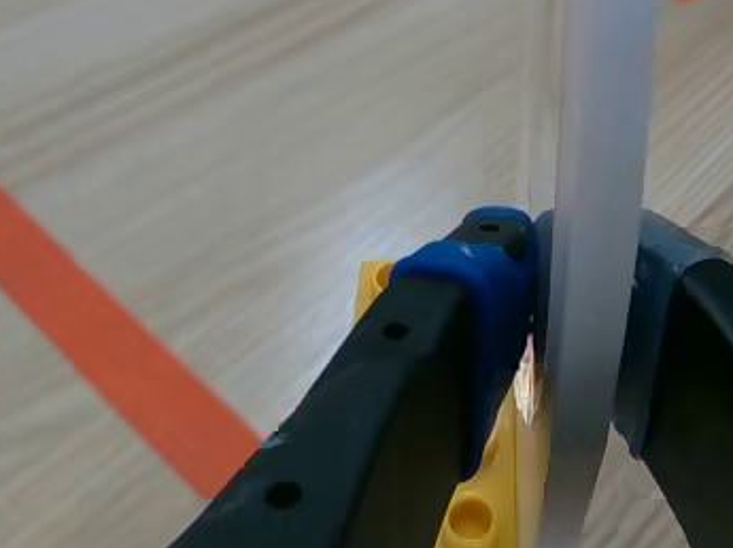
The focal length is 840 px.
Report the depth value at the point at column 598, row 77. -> 9.1 cm.
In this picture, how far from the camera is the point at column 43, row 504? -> 20.7 cm.
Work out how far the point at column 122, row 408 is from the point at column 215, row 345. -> 2.8 cm.
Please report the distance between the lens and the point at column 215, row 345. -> 23.6 cm.
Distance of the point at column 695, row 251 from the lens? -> 13.0 cm.
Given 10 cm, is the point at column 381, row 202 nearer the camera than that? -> No.
